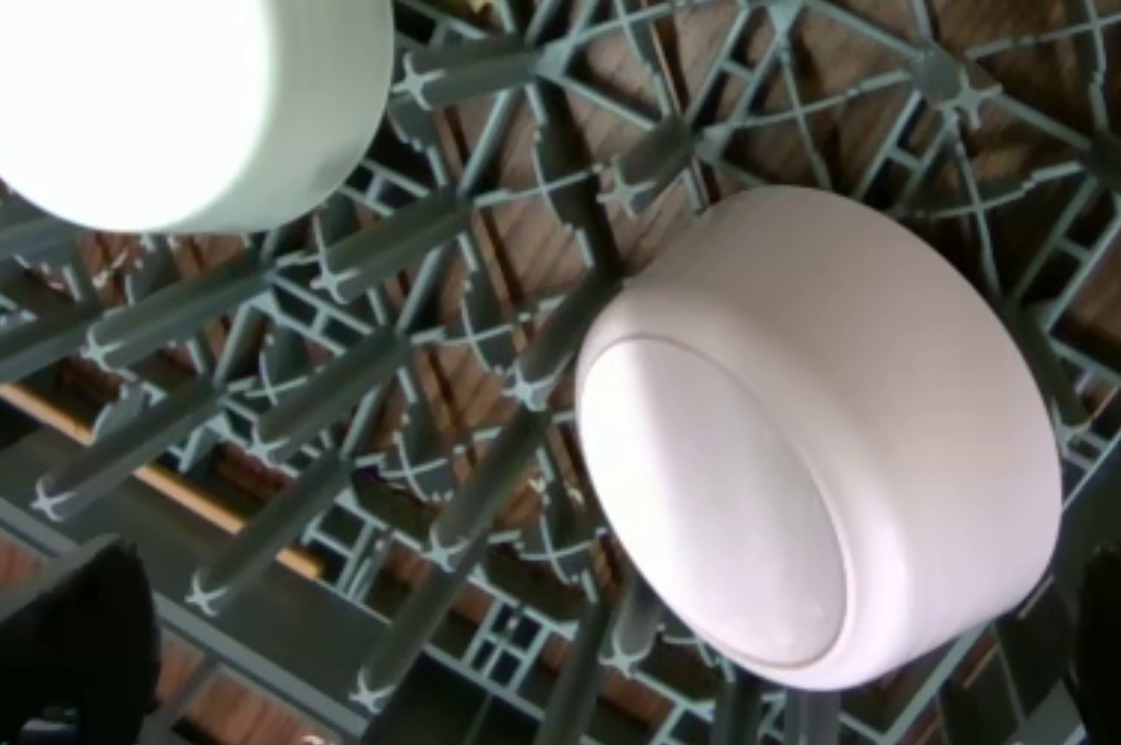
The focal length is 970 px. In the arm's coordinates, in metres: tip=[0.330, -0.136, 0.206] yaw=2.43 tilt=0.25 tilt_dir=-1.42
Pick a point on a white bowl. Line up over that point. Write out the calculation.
White bowl: pixel (159, 49)
Going straight down, the gripper lands at: (725, 250)
Error right in the picture ≈ -0.130 m
Error up in the picture ≈ 0.042 m
Picture right, in the arm's axes = (cos(yaw), sin(yaw)) = (cos(2.43), sin(2.43)) = (-0.757, 0.653)
Picture up, in the arm's axes = (-sin(yaw), cos(yaw)) = (-0.653, -0.757)
Move = error right × picture right + error up × picture up = -0.130 × (-0.757, 0.653) + 0.042 × (-0.653, -0.757) = (0.071, -0.117) m
New position = tip + move = (0.330, -0.136) + (0.071, -0.117) = (0.401, -0.253) m
Length of the move = √(0.071² + (-0.117)²) = 0.137 m
Lined up before the move (within 0.02 m)? 0.137 ≥ 0.02, so no
